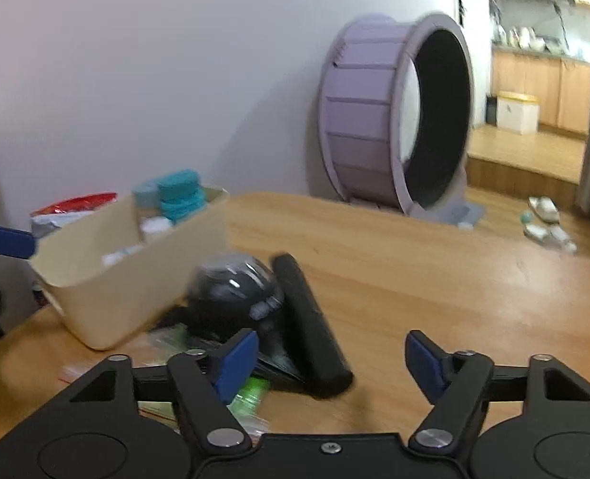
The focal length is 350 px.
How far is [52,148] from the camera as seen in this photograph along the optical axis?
2.182 ft

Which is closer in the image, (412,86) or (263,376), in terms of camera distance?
(263,376)

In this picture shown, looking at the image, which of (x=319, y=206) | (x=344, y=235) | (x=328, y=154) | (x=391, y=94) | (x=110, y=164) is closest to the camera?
(x=344, y=235)

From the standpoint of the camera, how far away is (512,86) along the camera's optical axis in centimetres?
261.1

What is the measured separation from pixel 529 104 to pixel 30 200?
3247 mm

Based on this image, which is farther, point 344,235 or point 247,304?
point 344,235

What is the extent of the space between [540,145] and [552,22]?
1.64m

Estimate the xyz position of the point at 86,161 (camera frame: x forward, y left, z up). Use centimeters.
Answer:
(74.0, 50.8, 19.0)

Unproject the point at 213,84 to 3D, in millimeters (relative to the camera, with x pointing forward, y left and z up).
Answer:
(929, 239, 439)

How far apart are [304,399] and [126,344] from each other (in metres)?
0.15

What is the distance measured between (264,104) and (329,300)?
3.076 feet

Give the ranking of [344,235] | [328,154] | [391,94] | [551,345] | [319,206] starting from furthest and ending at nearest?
[328,154] > [391,94] > [319,206] > [344,235] > [551,345]

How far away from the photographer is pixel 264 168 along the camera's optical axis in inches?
46.11

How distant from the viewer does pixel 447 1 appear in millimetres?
1766

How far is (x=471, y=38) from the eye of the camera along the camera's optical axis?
2161 millimetres

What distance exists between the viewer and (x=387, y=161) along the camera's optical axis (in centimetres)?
101.6

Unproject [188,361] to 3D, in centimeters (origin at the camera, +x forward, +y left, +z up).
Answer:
(9.8, 3.2, -3.6)

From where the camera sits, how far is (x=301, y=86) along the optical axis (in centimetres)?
117.1

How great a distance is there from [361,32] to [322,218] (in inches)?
36.21

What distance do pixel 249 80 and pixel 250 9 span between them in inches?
9.09

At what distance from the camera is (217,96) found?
0.95m

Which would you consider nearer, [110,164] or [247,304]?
[247,304]

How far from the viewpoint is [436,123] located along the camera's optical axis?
1541 millimetres
